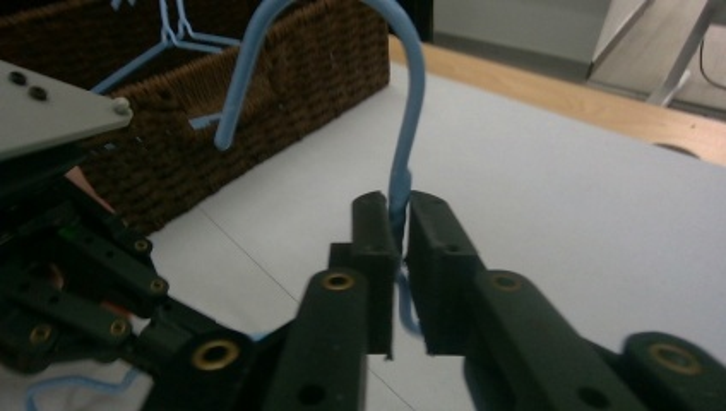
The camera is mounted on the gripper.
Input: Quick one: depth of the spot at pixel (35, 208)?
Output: The spot at pixel (35, 208) sits about 144mm away.
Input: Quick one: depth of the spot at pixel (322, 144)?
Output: The spot at pixel (322, 144) sits about 368mm away.
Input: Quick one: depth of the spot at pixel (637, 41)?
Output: The spot at pixel (637, 41) sits about 1695mm away.
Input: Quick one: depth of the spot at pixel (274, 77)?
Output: The spot at pixel (274, 77) sits about 319mm away.
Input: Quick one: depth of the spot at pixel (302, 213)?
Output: The spot at pixel (302, 213) sits about 307mm away.
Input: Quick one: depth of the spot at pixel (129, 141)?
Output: The spot at pixel (129, 141) sits about 262mm away.
